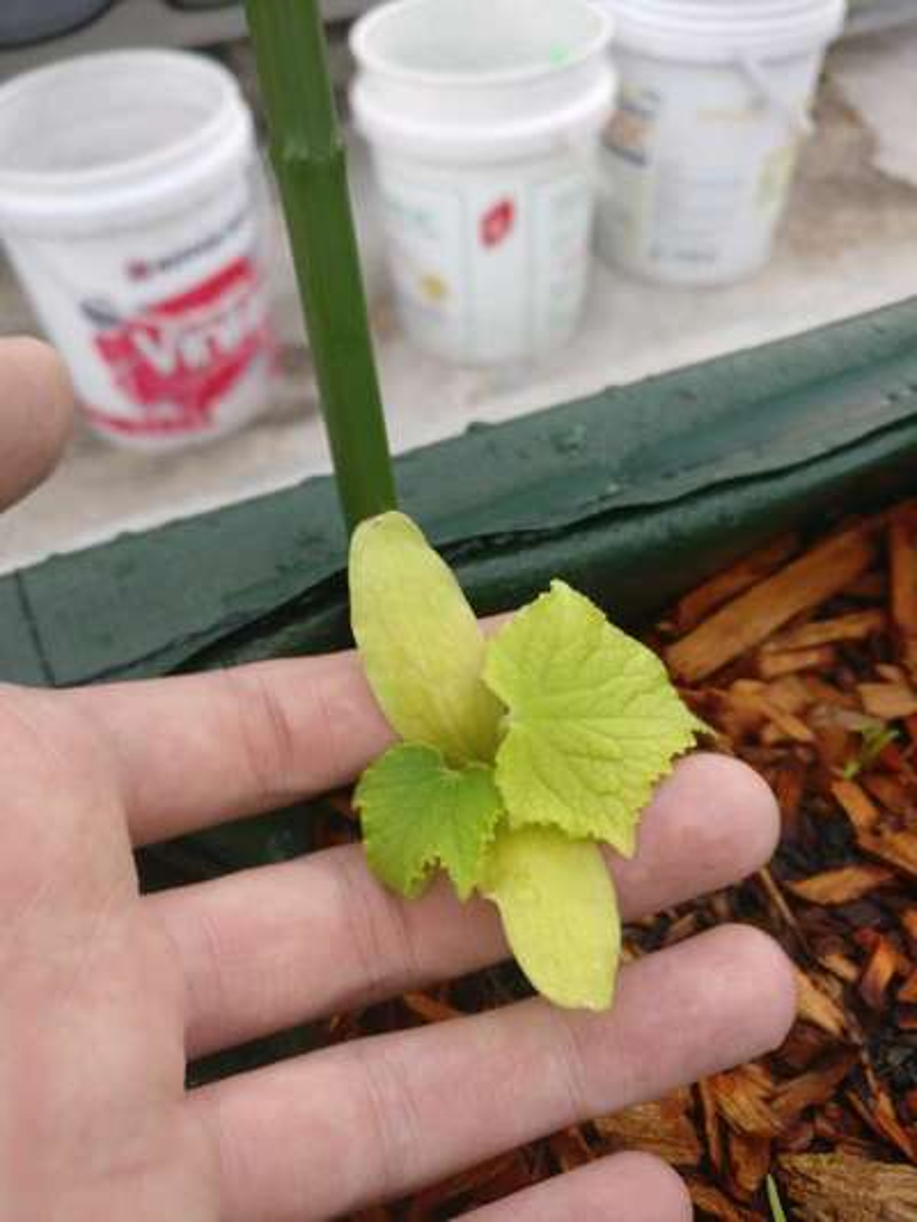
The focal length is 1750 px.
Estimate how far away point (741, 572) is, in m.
0.307
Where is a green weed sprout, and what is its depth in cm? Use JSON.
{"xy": [507, 753], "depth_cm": 23.6}
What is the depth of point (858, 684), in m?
0.298
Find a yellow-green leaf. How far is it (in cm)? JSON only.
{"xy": [583, 721], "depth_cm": 23.9}
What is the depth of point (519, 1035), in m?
0.242
